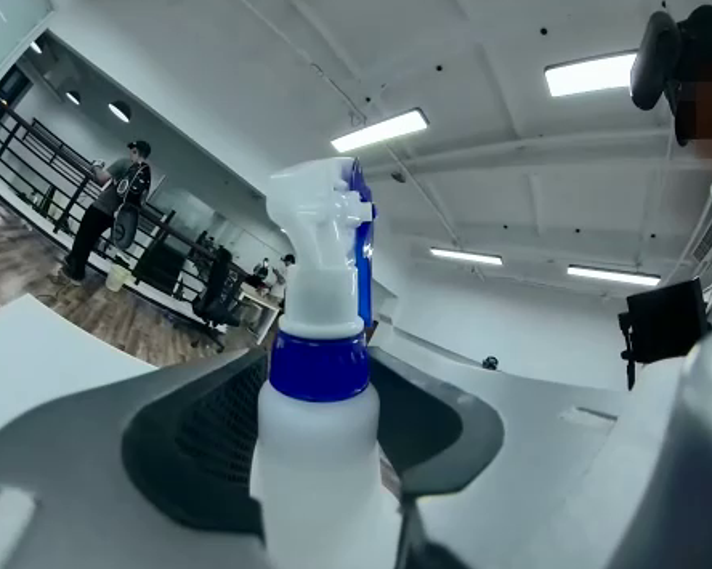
distance from camera to the spot at (x=247, y=18) = 163 cm.
Euclidean distance the spot at (x=178, y=298) to the spot at (x=247, y=18) = 412 cm.
depth to the spot at (x=432, y=135) = 262 cm.
the spot at (x=525, y=223) vs the spot at (x=374, y=50) nearer camera = The spot at (x=374, y=50).
viewer distance to the spot at (x=464, y=31) = 134 cm.
deeper object, the spot at (x=435, y=133) vs the spot at (x=178, y=298) = The spot at (x=178, y=298).
